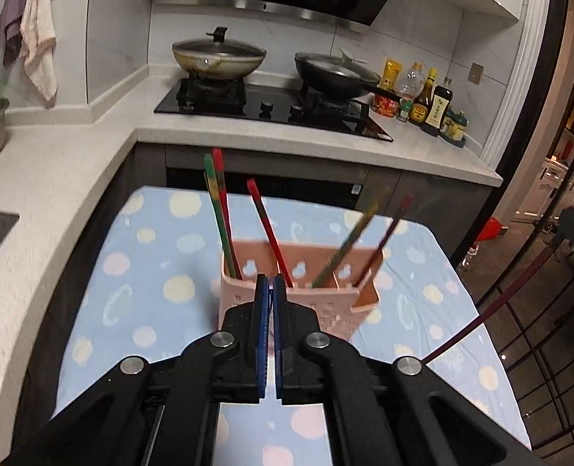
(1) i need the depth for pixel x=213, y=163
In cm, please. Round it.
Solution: Roughly 26 cm.
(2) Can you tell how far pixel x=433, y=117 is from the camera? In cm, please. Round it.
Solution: Roughly 107 cm.
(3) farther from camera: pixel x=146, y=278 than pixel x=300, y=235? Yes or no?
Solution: No.
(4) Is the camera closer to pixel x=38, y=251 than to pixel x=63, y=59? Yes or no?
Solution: Yes.
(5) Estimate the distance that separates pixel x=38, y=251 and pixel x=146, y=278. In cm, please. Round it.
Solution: Roughly 17 cm.
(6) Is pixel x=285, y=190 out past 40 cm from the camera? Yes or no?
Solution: Yes.
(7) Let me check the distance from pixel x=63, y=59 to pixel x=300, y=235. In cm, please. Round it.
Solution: Roughly 72 cm.
